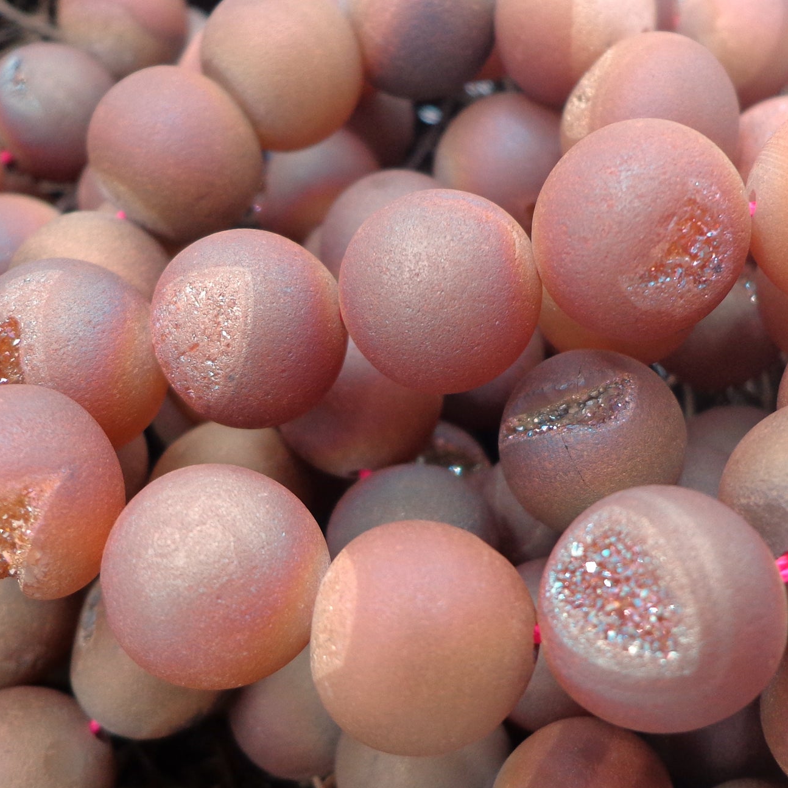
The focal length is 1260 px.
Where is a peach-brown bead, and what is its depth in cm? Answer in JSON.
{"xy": [420, 638], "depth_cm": 7.5}
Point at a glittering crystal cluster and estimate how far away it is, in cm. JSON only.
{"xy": [615, 593], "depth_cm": 7.2}
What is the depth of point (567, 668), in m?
0.073
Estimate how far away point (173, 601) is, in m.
0.078
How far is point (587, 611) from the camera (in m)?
0.073
